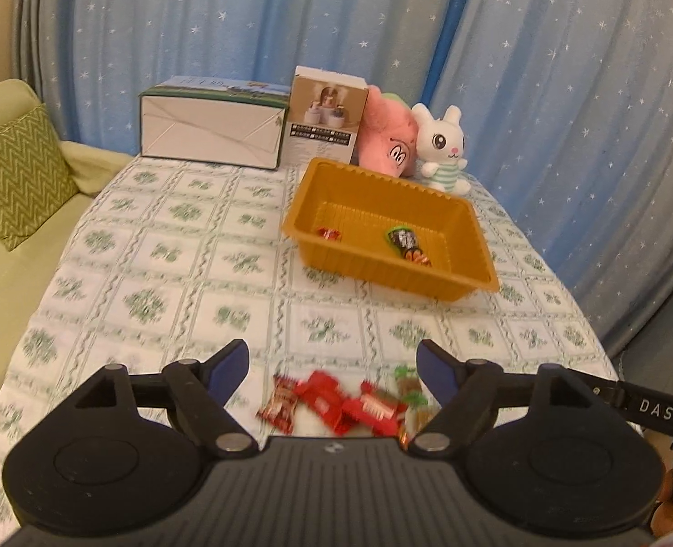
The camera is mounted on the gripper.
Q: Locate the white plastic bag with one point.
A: No white plastic bag in view, so I can't say.
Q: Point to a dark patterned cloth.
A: This photo doesn't show any dark patterned cloth.
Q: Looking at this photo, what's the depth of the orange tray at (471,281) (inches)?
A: 14.8 inches
